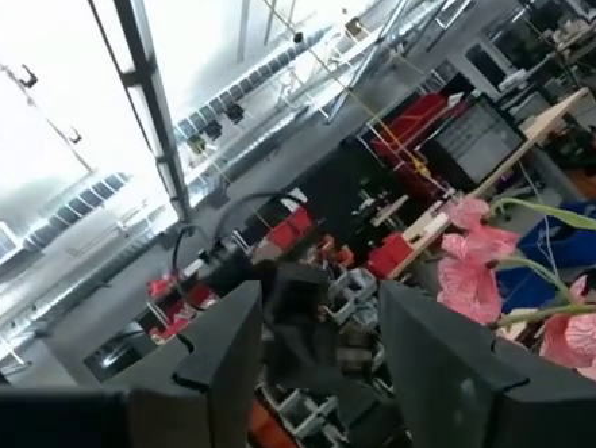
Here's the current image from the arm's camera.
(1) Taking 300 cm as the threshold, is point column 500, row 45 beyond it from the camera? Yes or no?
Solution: yes
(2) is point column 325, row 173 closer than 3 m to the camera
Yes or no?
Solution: no
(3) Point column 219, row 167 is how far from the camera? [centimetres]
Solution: The camera is 462.7 cm from point column 219, row 167.
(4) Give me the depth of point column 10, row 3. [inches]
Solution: It's roughly 87.2 in from the lens.
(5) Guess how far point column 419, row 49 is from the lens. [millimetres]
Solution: 4917 mm.
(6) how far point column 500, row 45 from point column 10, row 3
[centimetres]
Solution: It comes to 469.7 cm.
